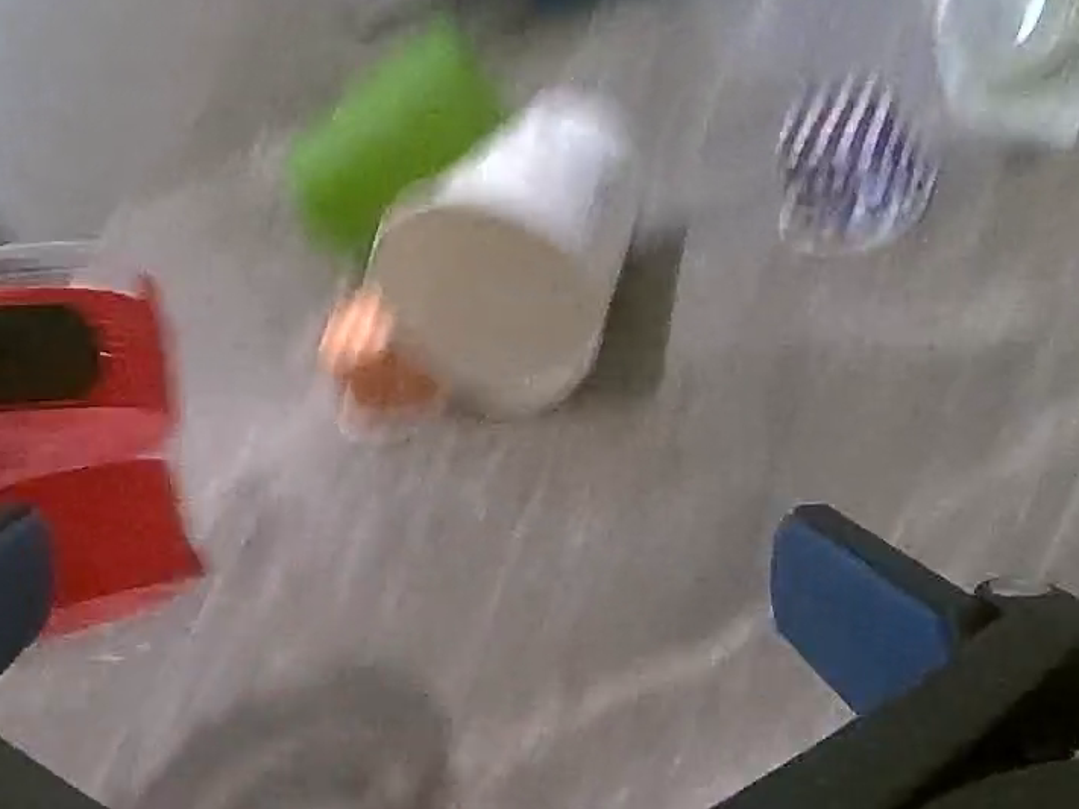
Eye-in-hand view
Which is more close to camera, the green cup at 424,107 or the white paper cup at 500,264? the white paper cup
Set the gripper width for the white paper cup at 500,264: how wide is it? 8.5 centimetres
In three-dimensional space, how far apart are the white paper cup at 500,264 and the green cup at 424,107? 10.9 centimetres
